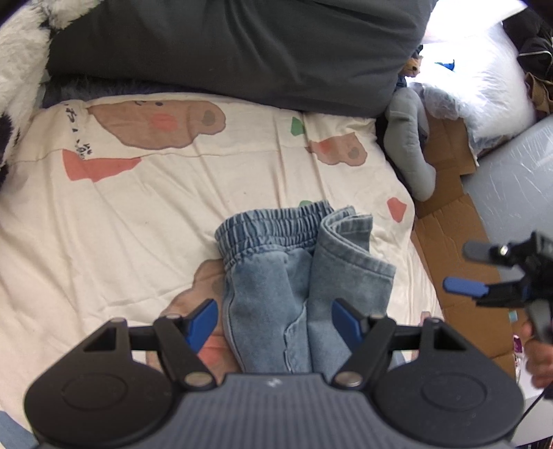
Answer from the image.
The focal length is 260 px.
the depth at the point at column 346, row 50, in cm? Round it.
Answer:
32
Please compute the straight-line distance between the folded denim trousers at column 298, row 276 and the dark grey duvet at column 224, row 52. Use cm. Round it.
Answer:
30
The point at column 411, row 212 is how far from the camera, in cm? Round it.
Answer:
51
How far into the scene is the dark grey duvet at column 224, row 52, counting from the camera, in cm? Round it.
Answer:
26
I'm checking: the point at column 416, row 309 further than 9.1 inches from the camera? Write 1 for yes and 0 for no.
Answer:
1
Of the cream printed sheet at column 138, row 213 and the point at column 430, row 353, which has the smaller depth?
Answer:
point at column 430, row 353
